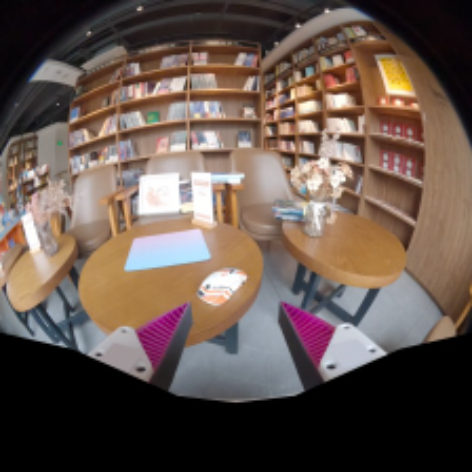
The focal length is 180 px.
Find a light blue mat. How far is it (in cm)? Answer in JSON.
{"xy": [167, 249], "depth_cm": 55.5}
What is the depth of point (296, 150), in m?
2.962
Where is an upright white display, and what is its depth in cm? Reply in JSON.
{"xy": [161, 194], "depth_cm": 115.3}
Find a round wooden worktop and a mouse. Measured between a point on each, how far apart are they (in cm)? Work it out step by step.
Round wooden worktop: at (116, 296), depth ≈ 35.8 cm
Mouse: at (222, 285), depth ≈ 38.0 cm
Offset across the image ≈ 26.1 cm
Depth offset = 38.0 − 35.8 = 2.2 cm
Distance = √(offset across the image² + depth offset²) = √(26.1² + 2.2²) = 26.2 cm
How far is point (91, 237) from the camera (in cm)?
84.2
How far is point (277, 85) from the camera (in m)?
2.859
